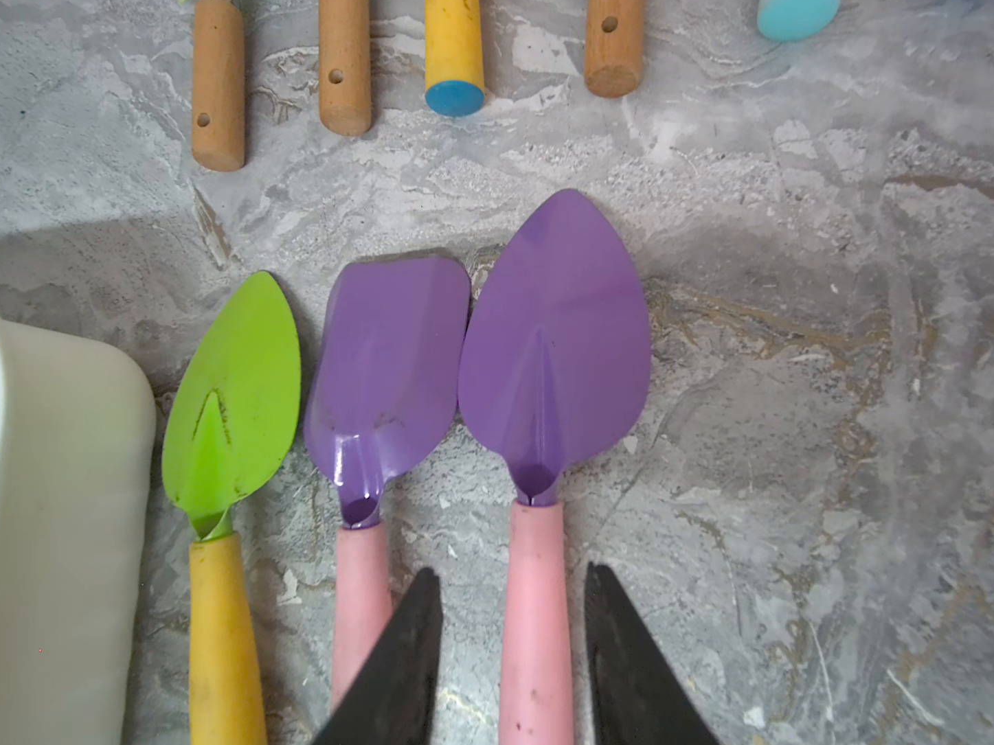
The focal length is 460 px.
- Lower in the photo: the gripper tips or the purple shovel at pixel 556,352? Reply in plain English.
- The gripper tips are lower in the photo.
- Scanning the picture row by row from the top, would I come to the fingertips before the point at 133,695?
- Yes.
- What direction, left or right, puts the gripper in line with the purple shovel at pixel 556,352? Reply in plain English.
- Aligning the TCP with the purple shovel at pixel 556,352 requires a shift to the right.
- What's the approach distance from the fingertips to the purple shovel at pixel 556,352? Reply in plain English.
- The fingertips would come level with the purple shovel at pixel 556,352 after a forward move of 75 millimetres.
